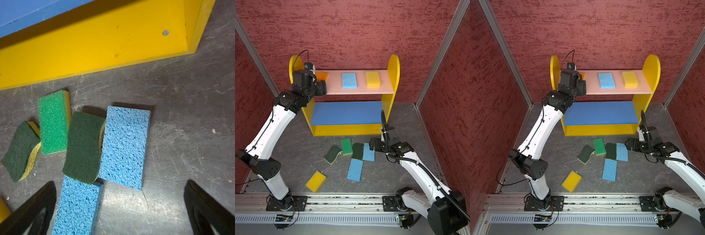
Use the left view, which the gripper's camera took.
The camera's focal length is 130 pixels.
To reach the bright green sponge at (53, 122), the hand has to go left.
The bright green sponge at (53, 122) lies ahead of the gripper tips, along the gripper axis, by 17 cm.
